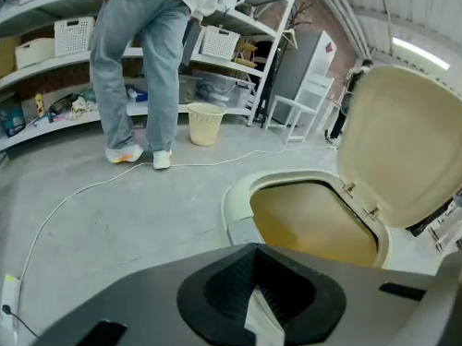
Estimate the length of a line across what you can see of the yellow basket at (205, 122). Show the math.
Actual size ≈ 22.1 cm
Opposite edges: (188, 124), (220, 124)
Size in pixels = 220 - 188 = 32 px
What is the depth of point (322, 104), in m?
2.64
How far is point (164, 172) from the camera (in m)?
0.70
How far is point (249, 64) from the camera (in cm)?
118.1
